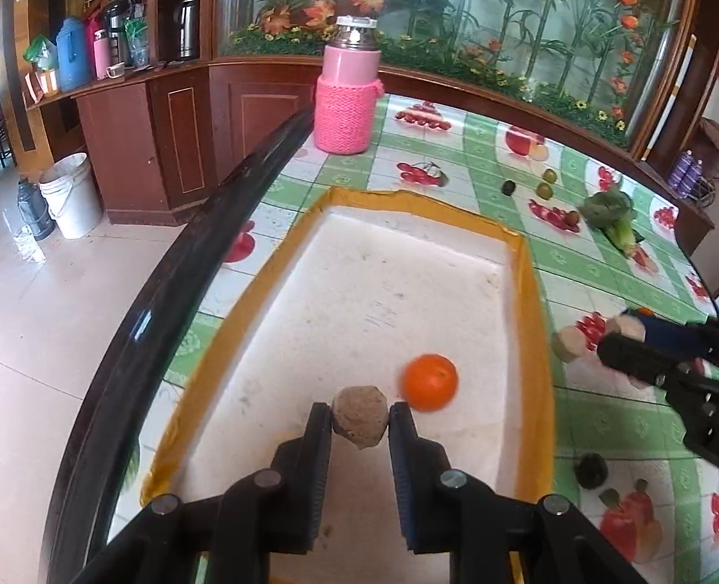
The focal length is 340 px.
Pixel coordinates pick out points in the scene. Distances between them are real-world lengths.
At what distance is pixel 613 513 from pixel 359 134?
0.476 meters

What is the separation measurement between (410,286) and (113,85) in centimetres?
139.2

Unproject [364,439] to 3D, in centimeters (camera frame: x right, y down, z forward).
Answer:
(0.2, 5.2, 11.3)

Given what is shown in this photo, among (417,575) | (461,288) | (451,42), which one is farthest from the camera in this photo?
(451,42)

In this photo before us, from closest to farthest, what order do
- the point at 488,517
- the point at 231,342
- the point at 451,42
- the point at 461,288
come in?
the point at 488,517 → the point at 231,342 → the point at 461,288 → the point at 451,42

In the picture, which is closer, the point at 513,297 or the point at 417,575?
the point at 417,575

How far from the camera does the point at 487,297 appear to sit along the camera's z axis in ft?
0.921

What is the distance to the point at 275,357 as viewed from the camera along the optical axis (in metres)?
0.214

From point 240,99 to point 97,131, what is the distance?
65.5 cm

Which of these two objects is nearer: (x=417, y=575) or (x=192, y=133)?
(x=417, y=575)

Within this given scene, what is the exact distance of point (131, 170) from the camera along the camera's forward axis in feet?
3.876

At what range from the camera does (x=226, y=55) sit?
40.04 inches

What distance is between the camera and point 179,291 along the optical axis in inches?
9.20

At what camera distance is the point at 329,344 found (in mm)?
229

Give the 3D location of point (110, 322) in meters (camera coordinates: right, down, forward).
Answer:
(-0.925, 0.092, 1.026)

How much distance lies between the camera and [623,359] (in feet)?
0.399

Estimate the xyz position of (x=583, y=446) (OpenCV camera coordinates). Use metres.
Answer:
(0.169, 0.111, 0.197)

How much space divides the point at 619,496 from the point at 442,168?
0.434 metres

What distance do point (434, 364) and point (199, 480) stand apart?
15.2cm

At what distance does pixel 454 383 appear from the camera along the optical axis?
193 millimetres

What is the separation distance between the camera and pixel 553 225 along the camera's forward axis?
399 millimetres

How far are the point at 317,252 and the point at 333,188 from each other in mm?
65
